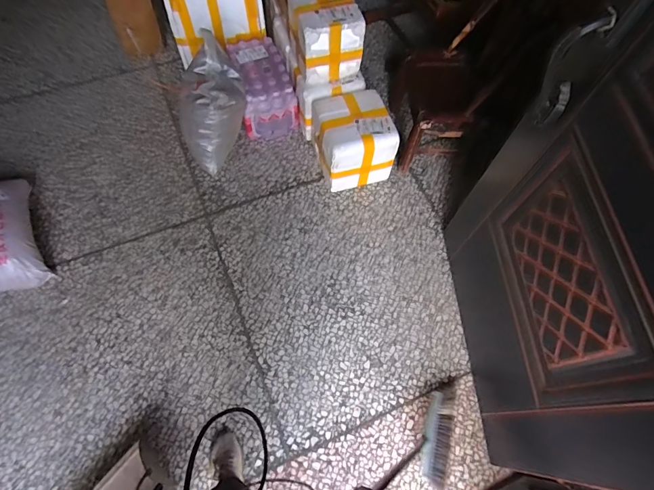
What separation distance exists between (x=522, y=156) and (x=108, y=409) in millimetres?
1416

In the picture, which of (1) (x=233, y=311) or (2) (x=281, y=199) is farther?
(2) (x=281, y=199)

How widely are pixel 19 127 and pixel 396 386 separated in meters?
1.829

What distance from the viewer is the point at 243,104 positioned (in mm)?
1461

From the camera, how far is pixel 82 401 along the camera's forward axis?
121.1 cm

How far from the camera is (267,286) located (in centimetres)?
139.4

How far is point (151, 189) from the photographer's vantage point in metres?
1.524

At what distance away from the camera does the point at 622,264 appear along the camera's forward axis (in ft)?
2.206

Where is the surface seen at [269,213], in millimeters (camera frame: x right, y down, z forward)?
(-227, -125, 1511)

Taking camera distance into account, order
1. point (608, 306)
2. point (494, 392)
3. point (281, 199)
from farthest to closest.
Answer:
point (281, 199)
point (494, 392)
point (608, 306)

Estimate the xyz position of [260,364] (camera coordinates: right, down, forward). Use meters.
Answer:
(-0.224, 0.401, 1.278)

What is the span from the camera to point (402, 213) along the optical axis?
1530 mm

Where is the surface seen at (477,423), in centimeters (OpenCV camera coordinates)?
(47.8, 56.7, 121.0)

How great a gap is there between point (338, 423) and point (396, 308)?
0.430 m

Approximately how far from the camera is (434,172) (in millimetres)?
1607

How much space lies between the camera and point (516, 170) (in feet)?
3.236

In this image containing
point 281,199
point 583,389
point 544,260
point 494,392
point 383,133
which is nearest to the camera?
point 583,389

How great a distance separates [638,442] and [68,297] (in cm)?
192.4

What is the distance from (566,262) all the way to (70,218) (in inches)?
64.34

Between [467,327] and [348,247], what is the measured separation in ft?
1.680

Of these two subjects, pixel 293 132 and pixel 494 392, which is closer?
pixel 494 392

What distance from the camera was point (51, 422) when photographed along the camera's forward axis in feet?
3.874

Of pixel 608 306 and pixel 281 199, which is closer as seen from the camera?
pixel 608 306
